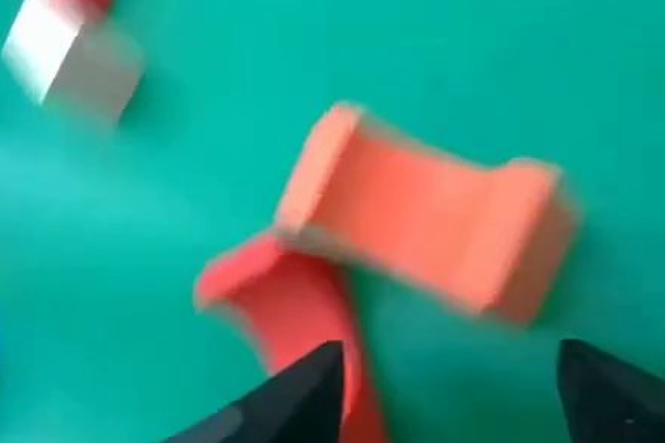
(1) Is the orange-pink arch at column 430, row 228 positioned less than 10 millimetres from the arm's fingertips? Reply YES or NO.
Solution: NO.
